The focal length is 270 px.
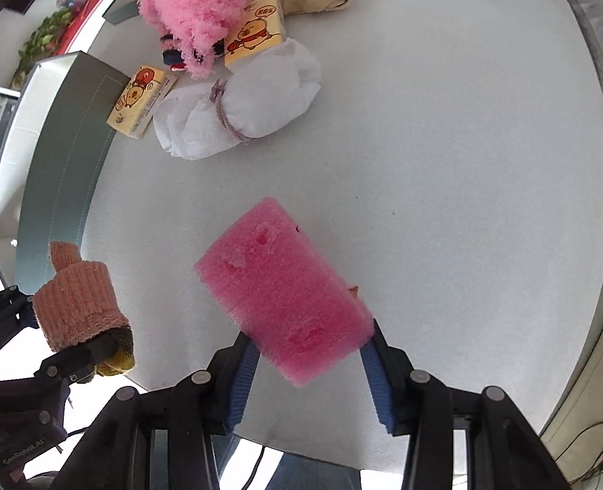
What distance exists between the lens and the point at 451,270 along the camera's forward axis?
16.7 centimetres

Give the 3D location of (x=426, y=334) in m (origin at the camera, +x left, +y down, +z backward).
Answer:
(-0.091, 0.064, -0.171)

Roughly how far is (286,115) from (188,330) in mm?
186

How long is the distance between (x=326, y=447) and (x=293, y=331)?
0.170 metres

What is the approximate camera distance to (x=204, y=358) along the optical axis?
0.682 ft

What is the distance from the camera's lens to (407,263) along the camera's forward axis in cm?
17.3

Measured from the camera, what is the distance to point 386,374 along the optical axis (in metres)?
0.078

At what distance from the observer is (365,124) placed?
17.5cm

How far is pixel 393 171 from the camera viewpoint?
173mm

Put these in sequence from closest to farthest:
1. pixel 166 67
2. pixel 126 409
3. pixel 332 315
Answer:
pixel 126 409 → pixel 332 315 → pixel 166 67

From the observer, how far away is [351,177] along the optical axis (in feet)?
0.587

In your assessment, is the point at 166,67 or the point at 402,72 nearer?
the point at 402,72

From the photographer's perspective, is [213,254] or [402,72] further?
[402,72]

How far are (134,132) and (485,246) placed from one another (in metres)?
0.324

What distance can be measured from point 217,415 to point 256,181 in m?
0.162

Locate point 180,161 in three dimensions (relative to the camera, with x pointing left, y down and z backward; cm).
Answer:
(10.5, -7.3, -20.7)

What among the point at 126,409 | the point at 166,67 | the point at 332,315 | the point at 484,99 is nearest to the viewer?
the point at 126,409

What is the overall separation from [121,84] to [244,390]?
0.965ft

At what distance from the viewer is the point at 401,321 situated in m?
0.174

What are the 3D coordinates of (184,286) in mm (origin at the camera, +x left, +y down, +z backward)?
(100, 34, -210)

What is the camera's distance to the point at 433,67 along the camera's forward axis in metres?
0.161

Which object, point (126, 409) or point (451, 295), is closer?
point (126, 409)

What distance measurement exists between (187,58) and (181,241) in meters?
0.155
